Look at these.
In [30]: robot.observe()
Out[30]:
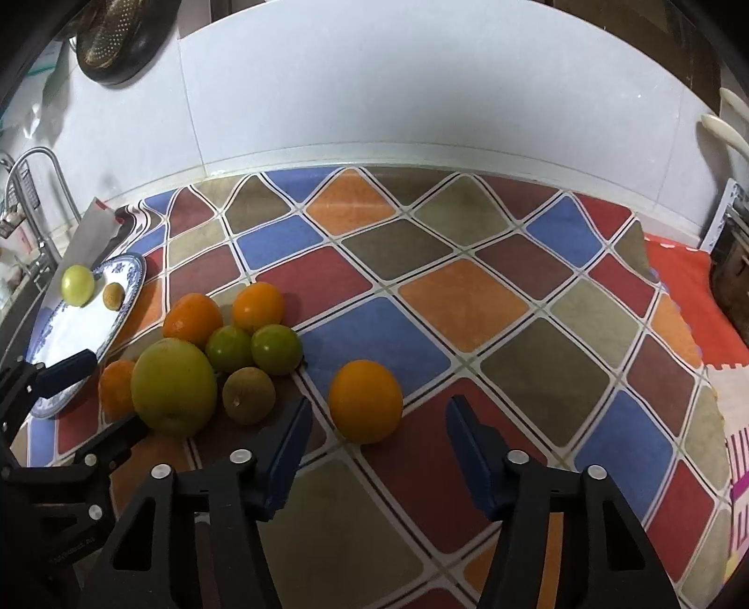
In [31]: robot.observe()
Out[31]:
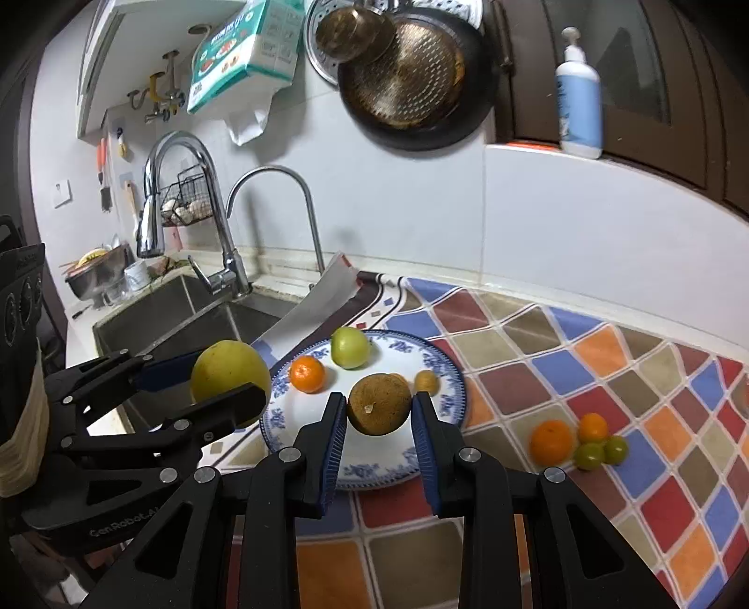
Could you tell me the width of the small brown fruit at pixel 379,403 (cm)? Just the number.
2.6
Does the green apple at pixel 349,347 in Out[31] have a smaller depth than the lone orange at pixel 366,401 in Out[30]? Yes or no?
No
